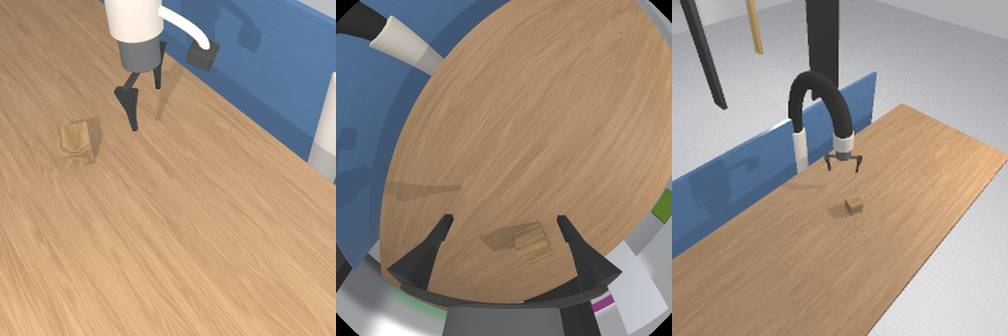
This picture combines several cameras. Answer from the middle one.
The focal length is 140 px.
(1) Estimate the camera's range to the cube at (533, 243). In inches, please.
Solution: The camera is 7.7 in from the cube at (533, 243).
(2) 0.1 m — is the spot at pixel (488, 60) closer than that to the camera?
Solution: No.
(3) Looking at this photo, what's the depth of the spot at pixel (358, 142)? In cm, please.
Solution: 24.3 cm.
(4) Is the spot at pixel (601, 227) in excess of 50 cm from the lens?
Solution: No.
